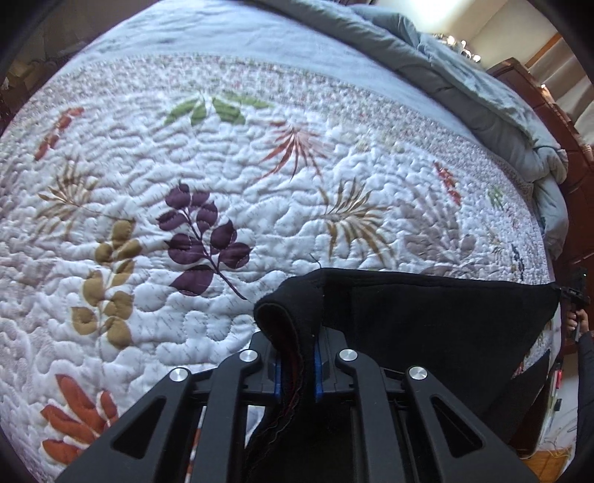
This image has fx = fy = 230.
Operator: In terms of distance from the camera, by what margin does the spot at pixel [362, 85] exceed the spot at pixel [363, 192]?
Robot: 0.146m.
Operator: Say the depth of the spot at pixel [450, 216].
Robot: 0.277m.
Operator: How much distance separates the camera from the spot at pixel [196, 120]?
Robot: 0.199m.
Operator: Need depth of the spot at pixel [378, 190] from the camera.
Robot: 0.241m.
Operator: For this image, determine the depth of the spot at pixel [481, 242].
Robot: 0.288m.
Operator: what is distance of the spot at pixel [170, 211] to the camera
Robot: 0.155m.
